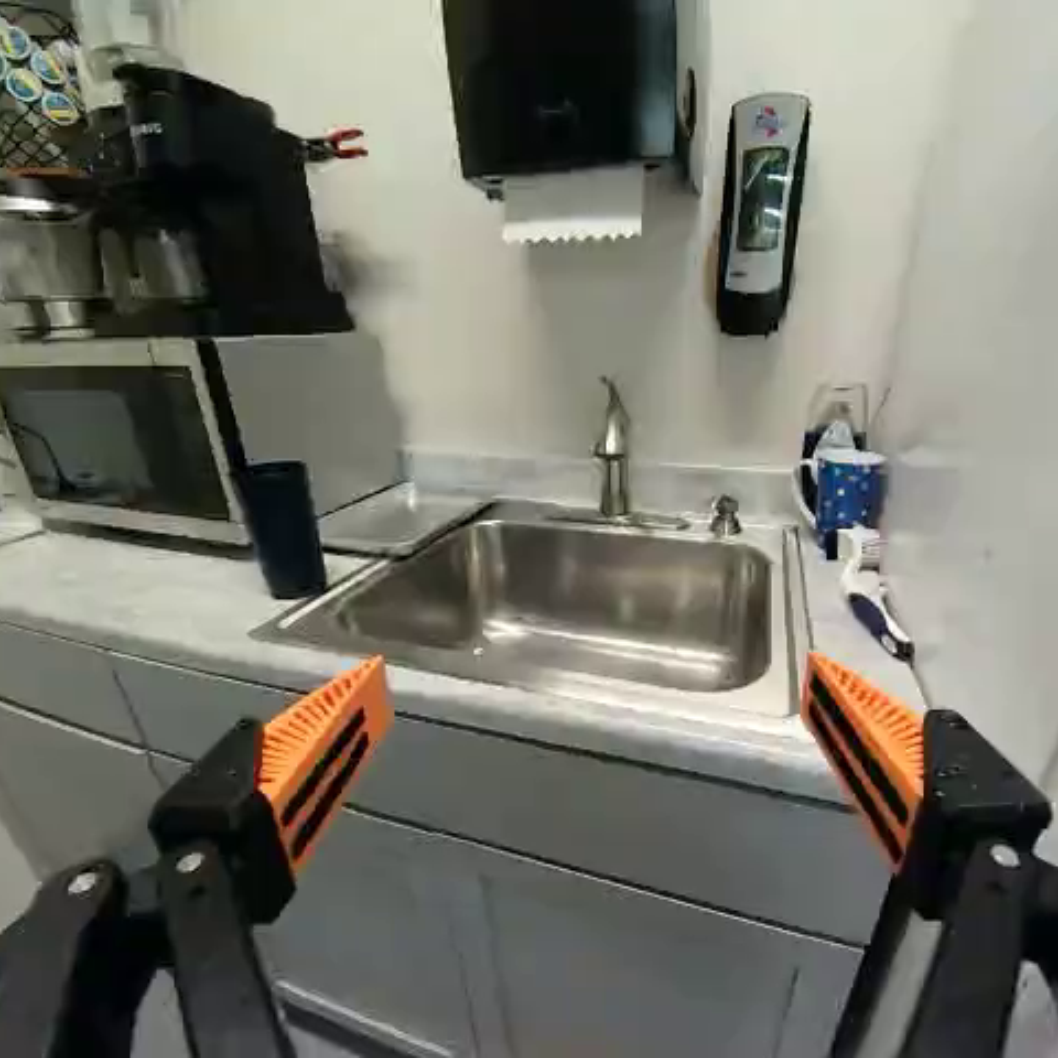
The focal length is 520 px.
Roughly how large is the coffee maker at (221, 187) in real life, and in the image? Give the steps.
Physical size ≈ 32.3 cm
Edges: (220, 87), (223, 334)
Size in the image = √((223 - 220)² + (334 - 87)²) = 247 px
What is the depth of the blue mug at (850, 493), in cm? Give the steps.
Physical size ≈ 10.6 cm
Edges: (850, 450), (850, 525)
Size in the image = 525 - 450 = 75 px
Distance from the camera = focal length · physical size / size in the image = 520 · 10.6 / 75 = 73.5 cm
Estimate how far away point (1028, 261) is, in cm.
36.7
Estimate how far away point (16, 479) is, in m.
0.937
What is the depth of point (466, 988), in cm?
71.9
